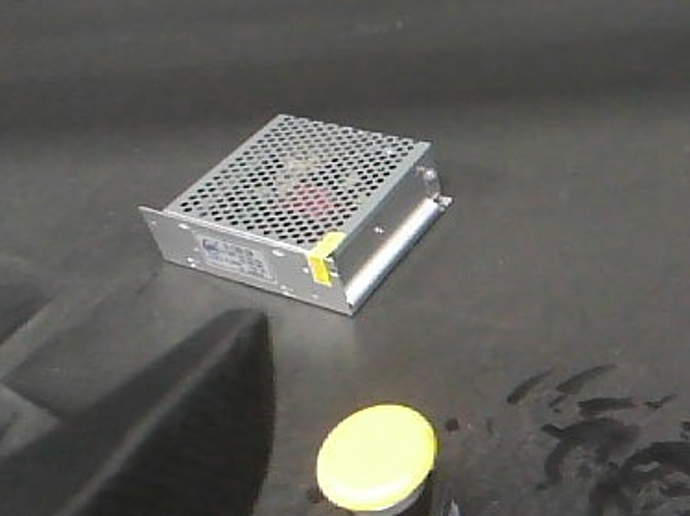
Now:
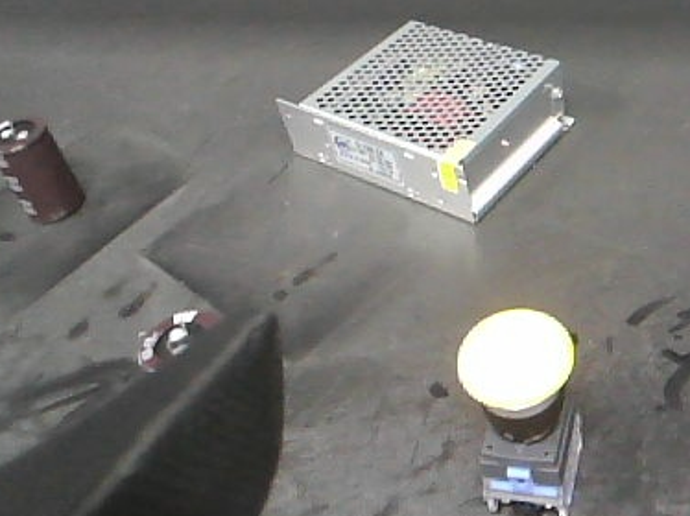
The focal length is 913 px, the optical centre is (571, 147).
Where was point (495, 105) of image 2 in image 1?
[366, 193]
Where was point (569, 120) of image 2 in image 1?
[445, 200]
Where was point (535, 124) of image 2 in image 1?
[411, 208]
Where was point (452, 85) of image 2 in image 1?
[323, 176]
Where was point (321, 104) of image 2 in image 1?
[186, 208]
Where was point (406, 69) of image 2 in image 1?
[275, 163]
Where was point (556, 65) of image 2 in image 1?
[427, 147]
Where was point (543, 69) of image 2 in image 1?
[414, 152]
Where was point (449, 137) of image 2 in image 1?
[319, 230]
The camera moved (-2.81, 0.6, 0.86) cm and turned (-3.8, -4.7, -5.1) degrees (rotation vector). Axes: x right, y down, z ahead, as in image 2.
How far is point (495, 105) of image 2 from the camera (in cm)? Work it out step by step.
In image 1: (366, 193)
Lens distortion: small
With the camera's turn undone = (366, 193) rotated by (3.8, 4.7, 5.1) degrees = (443, 117)
Disparity in x = 443 - 495 = -52 px
Pixels from centre = 443 - 571 = -128 px
Depth = (focal length * move right - pixels from centre * move ahead) / disparity = (913 * (-2.81) - (-128) * 0.86) / (-52) = (-2565.53 - (-110.08)) / (-52) = -2455.45 / (-52) = 47.2 cm
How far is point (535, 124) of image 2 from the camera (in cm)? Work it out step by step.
In image 1: (411, 208)
Lens distortion: small
With the camera's turn undone = (411, 208) rotated by (3.8, 4.7, 5.1) degrees = (485, 136)
Disparity in x = 485 - 535 = -50 px
Pixels from centre = 485 - 571 = -86 px
Depth = (focal length * move right - pixels from centre * move ahead) / disparity = (913 * (-2.81) - (-86) * 0.86) / (-50) = (-2565.53 - (-73.96)) / (-50) = -2491.57 / (-50) = 49.8 cm
